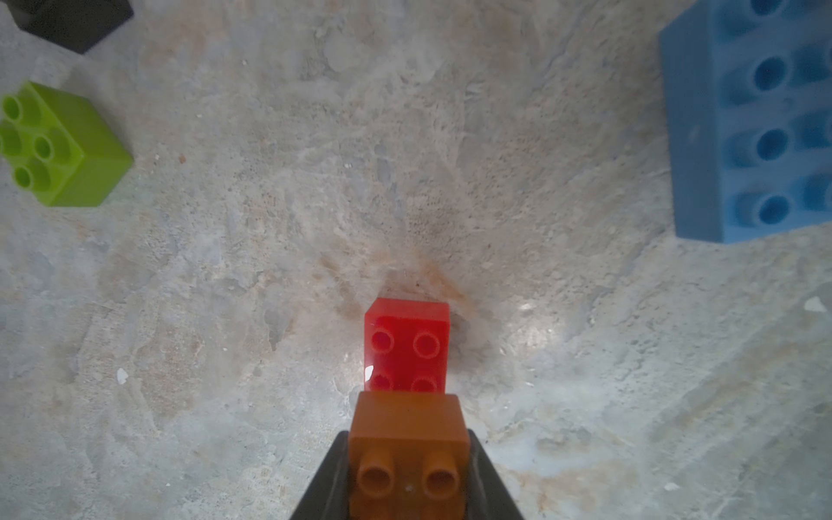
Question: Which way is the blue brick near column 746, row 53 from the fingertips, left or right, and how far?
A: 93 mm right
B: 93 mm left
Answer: A: 93 mm right

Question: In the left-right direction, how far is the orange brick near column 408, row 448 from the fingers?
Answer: 1 mm right

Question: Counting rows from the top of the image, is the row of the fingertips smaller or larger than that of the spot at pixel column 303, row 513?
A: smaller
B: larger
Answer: A: smaller

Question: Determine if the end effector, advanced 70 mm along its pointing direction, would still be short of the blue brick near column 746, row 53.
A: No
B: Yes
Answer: A: No

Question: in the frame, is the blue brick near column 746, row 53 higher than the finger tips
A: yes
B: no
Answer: A: yes

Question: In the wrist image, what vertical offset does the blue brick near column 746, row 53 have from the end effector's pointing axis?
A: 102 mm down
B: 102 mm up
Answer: B: 102 mm up

